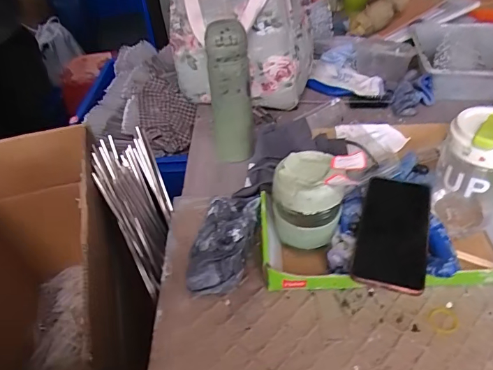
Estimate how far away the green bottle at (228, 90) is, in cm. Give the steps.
Edges: (224, 18), (234, 162)
Real size ≈ 22.5 cm
Size in the image = √((234 - 224)² + (162 - 18)²) = 144 px
Focal length ≈ 420 px
Distance = focal length · real size / size in the image = 420 · 22.5 / 144 = 65.6 cm
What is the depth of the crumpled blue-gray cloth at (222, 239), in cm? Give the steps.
Edges: (234, 197), (208, 294)
Real size ≈ 12.6 cm
Size in the image = √((234 - 208)² + (294 - 197)²) = 100 px
Distance = focal length · real size / size in the image = 420 · 12.6 / 100 = 52.9 cm
